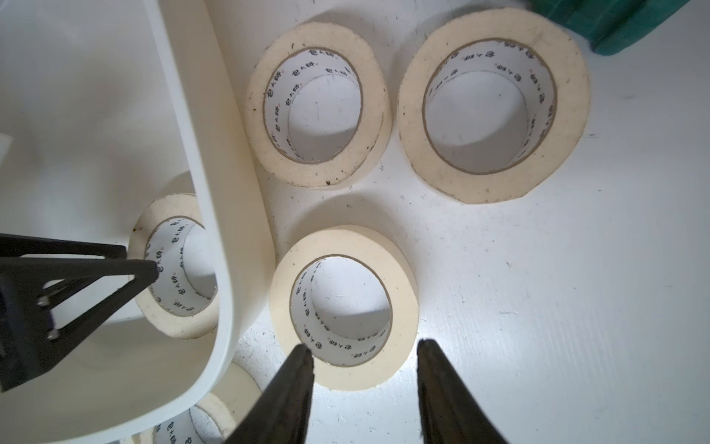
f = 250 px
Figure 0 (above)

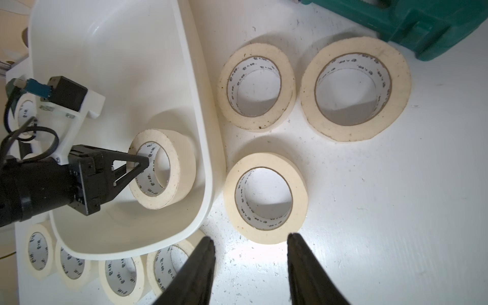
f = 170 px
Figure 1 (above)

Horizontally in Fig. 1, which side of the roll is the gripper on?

left

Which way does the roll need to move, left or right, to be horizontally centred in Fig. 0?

left

